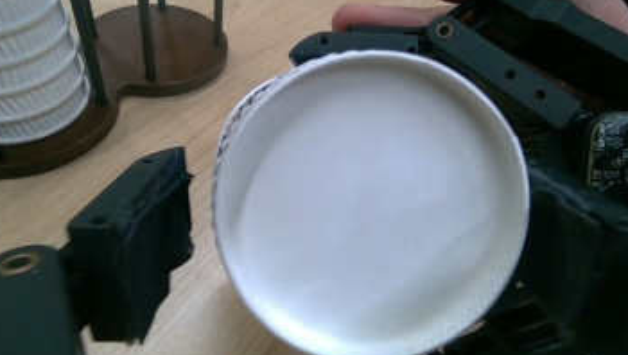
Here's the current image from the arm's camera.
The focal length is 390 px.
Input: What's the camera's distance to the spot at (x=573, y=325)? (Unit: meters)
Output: 0.075 m
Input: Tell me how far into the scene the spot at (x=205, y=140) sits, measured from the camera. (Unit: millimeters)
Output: 247 mm
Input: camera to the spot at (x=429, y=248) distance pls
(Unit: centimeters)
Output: 7.8 cm
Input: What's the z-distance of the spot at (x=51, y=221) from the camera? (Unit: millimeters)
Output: 193 mm
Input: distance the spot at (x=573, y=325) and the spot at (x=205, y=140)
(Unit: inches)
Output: 8.5 in
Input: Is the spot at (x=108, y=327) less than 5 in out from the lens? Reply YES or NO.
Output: YES
